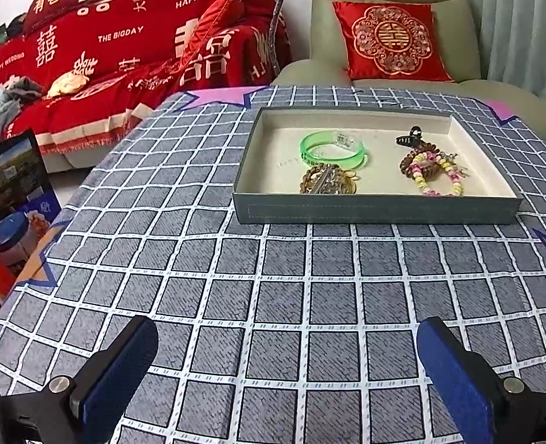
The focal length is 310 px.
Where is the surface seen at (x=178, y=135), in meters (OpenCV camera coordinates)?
(-0.149, -0.135, 0.460)

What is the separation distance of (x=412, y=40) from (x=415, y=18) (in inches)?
4.68

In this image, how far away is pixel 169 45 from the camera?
136.8 centimetres

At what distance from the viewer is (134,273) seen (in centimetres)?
25.3

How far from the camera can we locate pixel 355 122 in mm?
418

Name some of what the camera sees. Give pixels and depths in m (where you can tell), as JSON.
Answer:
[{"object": "tray", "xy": [377, 209], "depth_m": 0.264}, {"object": "dark hair clip", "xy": [410, 136]}, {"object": "beaded bracelet", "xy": [432, 172]}, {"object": "green bangle", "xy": [333, 148]}, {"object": "checked counter", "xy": [334, 287], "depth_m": 0.229}]

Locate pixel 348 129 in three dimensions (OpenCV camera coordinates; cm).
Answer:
(10.7, -13.2, 42.2)

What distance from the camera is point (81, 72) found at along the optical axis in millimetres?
1446

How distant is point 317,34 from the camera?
1.13 metres

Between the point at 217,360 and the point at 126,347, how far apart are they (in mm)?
121

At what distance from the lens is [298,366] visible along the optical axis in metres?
0.18

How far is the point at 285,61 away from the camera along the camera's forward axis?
1434 millimetres

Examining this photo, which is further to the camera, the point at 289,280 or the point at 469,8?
the point at 469,8

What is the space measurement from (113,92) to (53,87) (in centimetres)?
72.3

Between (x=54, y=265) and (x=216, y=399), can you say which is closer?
(x=216, y=399)

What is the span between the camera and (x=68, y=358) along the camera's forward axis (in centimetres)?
18.9

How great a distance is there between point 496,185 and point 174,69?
3.952ft

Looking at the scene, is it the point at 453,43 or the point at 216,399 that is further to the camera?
the point at 453,43
